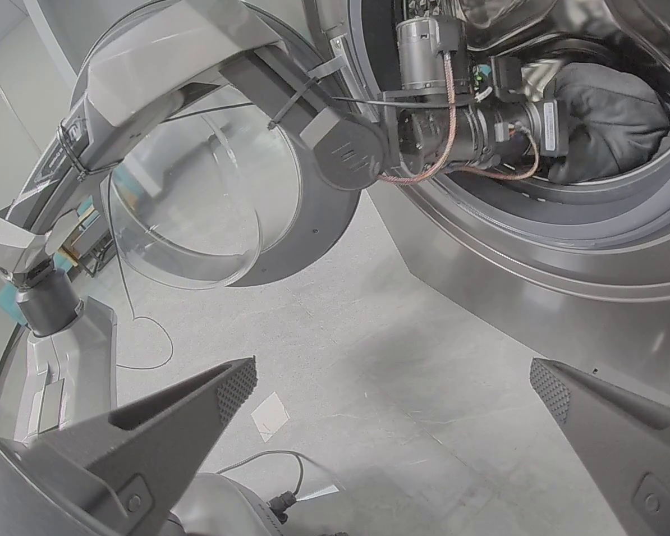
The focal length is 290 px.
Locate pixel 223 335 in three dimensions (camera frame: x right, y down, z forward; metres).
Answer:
(-0.357, 0.220, 0.927)

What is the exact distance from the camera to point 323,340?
2.353 ft

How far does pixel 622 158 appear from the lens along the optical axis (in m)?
0.172

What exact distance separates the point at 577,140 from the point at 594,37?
7.98 inches

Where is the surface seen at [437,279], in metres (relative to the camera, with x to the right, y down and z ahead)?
(0.205, 0.027, 0.563)

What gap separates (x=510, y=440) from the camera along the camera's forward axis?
38.6 cm

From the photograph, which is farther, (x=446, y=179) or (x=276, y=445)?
(x=276, y=445)

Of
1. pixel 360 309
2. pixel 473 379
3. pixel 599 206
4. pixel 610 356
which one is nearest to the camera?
pixel 599 206

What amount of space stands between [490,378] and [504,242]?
11.64 inches

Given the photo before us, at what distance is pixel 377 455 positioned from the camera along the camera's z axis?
0.487m

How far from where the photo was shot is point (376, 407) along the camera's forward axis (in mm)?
546

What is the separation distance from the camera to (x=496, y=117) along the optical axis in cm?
19.9

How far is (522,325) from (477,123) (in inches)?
13.74

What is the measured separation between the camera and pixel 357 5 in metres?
0.195

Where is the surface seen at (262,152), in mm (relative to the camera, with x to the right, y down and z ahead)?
(-92, -138, 337)

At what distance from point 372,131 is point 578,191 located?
0.692 ft

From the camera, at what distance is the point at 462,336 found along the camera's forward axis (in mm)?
543

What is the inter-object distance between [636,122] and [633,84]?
0.051m

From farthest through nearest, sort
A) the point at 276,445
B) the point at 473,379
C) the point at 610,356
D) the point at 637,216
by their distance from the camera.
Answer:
the point at 276,445
the point at 473,379
the point at 610,356
the point at 637,216

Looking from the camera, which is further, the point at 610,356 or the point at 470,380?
the point at 470,380

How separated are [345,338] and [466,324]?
27.9cm

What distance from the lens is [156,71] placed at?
15.7 cm
